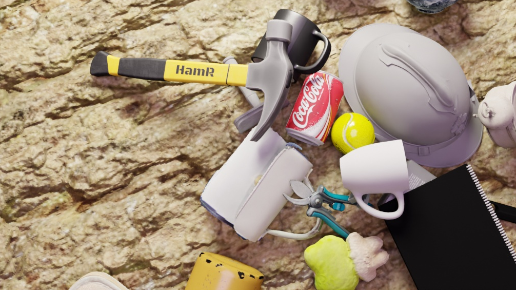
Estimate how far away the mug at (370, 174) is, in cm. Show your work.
Edges: (383, 142), (383, 219)
Actual span across the line of sight ≈ 10.9 cm
Span in the image = 219 − 142 = 77 px
Focal length ≈ 470 px
Distance = focal length × actual span / span in the image = 470 × 10.9 / 77 = 66.5 cm
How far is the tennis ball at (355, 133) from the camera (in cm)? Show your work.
Edges: (330, 133), (374, 133)
Actual span across the line of sight ≈ 6.7 cm
Span in the image = 374 − 330 = 44 px
Distance = focal length × actual span / span in the image = 470 × 6.7 / 44 = 71.6 cm
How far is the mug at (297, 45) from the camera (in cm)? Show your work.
Edges: (265, 33), (323, 66)
Actual span across the line of sight ≈ 10.0 cm
Span in the image = √((323 − 265)² + (66 − 33)²) = 67 px
Distance = focal length × actual span / span in the image = 470 × 10.0 / 67 = 70.1 cm
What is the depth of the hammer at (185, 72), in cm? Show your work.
Edges: (97, 54), (271, 125)
Actual span across the line of sight ≈ 27.6 cm
Span in the image = √((271 − 97)² + (125 − 54)²) = 188 px
Distance = focal length × actual span / span in the image = 470 × 27.6 / 188 = 69.0 cm
